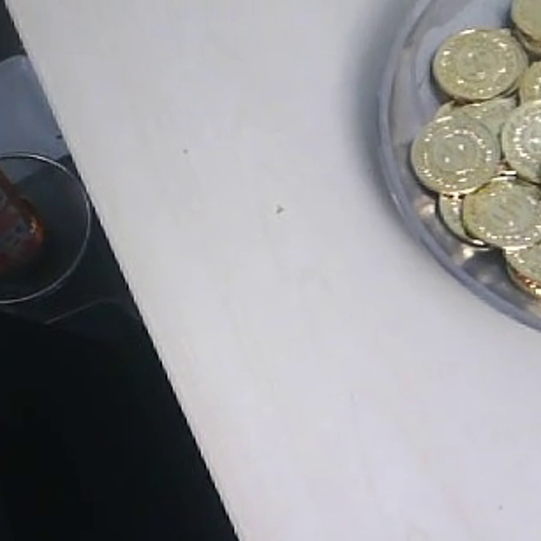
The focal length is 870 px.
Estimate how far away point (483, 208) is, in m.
0.345
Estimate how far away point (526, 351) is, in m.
0.334
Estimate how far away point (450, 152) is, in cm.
35.2
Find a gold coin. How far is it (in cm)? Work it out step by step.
Position in the image: (455, 154)
Edges: (411, 154), (499, 154)
Size in the image = 499 - 411 = 88 px
True size ~ 3.4 cm
Depth = focal length * true size / size in the image = 870 * 3.4 / 88 = 33.6 cm
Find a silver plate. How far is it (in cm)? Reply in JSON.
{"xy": [407, 101], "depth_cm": 36.3}
